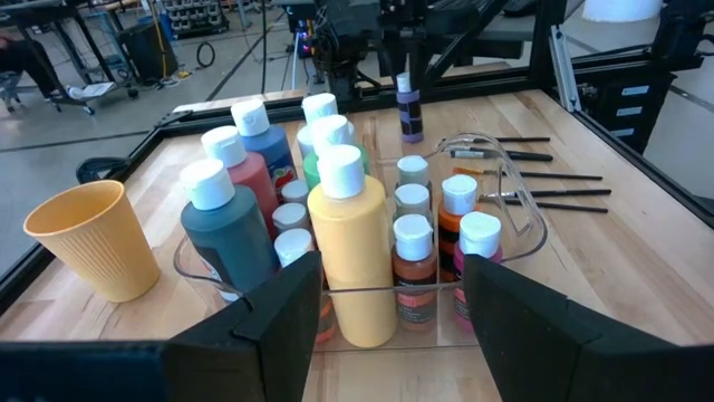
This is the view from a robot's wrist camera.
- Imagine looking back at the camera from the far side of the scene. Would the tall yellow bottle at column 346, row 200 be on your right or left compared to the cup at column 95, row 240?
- left
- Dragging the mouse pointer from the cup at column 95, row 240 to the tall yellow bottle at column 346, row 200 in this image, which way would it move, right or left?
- right
